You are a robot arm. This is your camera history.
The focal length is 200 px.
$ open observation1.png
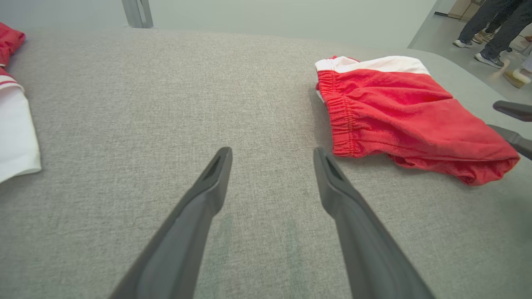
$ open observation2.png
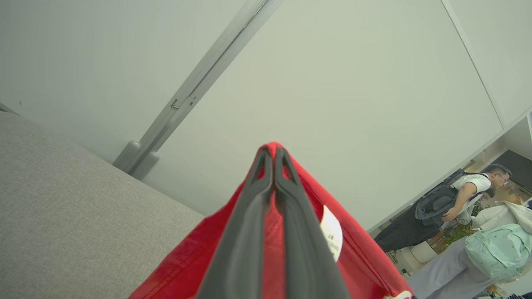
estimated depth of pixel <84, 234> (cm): 27.3
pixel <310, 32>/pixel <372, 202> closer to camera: pixel <310, 32>
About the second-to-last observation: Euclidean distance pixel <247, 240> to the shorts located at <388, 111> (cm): 15.7
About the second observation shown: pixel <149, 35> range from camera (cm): 50.7
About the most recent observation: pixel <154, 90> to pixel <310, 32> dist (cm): 46.0
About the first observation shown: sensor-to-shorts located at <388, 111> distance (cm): 17.6
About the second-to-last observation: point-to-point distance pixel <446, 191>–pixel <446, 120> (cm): 7.0
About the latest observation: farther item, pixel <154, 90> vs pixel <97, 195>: pixel <154, 90>
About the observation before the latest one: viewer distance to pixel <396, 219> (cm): 16.4
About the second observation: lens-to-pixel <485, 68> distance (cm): 61.2
